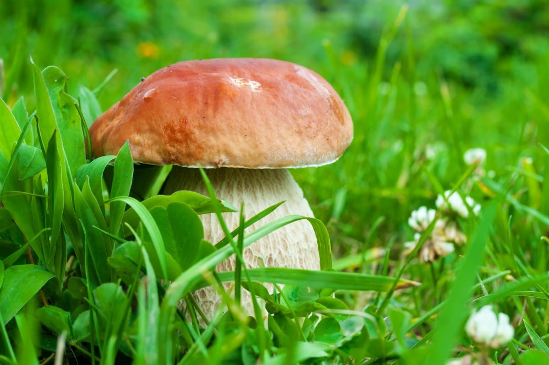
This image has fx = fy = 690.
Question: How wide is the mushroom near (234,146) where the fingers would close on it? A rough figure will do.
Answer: Around 111 millimeters, I'd say.

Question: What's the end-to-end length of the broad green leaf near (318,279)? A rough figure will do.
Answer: I'd say 80 millimeters.

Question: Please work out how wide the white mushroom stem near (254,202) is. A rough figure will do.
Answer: 72 millimeters, roughly.

